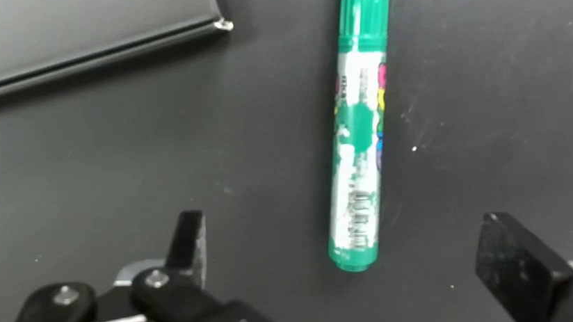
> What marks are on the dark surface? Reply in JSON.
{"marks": "small white specks and faint scuffs"}
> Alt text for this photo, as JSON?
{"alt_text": "A green and white marker lying on a dark surface, with black gripper parts at the lower edges"}
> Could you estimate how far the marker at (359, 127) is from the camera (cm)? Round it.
19 cm
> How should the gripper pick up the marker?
Close the jaws gently across the middle of its barrel, from its two long sides.
